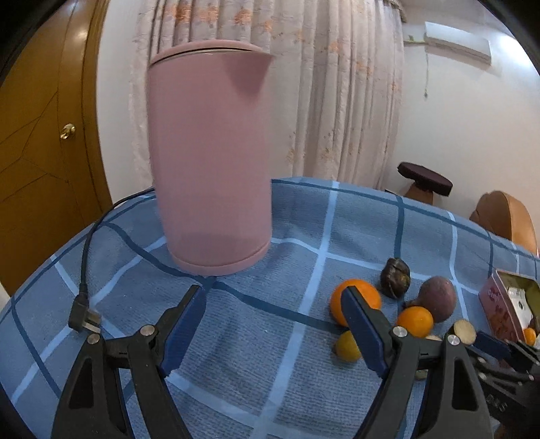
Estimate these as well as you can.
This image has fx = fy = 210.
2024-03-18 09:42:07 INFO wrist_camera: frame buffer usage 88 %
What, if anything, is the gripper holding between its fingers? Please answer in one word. Nothing
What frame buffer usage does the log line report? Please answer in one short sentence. The log line reports a frame buffer usage of 88 %.
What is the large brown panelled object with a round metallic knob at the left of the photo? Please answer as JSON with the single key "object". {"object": "door"}
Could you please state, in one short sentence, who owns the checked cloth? The photo does not show who owns the checked cloth, so I cannot tell.
Is the point at (x=229, y=70) in excess of 20 centimetres from the lens? Return a boolean. false
For this image, determine the depth of the tall pink kettle near (x=209, y=162). In cm, please. A rough figure will do. approximately 16 centimetres
what depth is the point at (x=361, y=195) at
In cm, please. A rough figure will do. approximately 27 centimetres
